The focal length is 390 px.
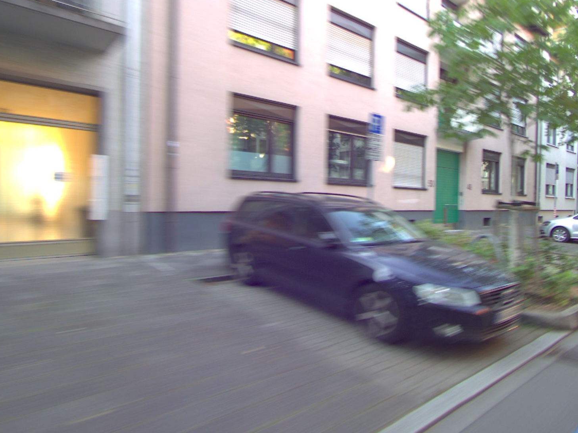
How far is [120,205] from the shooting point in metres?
7.81

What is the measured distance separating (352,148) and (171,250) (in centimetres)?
650

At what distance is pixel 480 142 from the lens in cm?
1700

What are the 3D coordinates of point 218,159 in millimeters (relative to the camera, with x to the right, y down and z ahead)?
(-1610, -1266, 9008)

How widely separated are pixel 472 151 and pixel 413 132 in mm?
4256

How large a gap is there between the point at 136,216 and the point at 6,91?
15.6 ft

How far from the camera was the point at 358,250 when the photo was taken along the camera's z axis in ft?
14.8

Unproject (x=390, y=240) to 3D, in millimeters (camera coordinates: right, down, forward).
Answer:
(1224, 274, 4697)

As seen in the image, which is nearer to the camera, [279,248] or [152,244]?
[279,248]

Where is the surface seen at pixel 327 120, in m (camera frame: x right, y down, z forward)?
(1.12, -2.65, 11.19)

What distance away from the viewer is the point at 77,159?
24.9 ft

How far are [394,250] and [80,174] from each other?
624 centimetres

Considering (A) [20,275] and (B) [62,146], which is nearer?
(A) [20,275]

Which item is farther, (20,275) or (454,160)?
(454,160)

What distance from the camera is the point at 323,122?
434 inches

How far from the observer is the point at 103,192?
7.58 meters

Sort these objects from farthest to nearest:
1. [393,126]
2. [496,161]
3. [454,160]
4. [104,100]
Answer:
[496,161] → [454,160] → [393,126] → [104,100]

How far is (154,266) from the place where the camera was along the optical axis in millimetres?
6823

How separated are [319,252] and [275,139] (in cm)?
583

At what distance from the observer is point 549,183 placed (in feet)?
74.2

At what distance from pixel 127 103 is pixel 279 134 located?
153 inches

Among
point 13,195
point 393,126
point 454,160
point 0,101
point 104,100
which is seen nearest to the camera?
point 13,195

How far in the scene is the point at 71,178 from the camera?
752 cm
